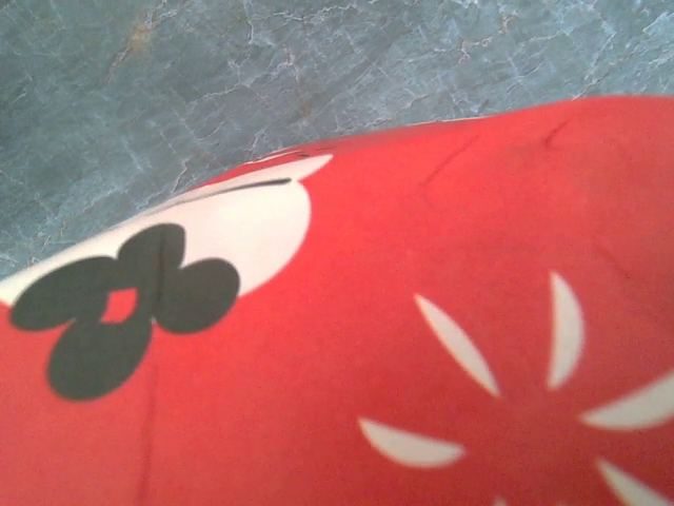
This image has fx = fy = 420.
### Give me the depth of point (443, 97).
26.1 centimetres

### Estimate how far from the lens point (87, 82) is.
23.0 centimetres

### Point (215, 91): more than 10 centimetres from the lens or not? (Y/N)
Y

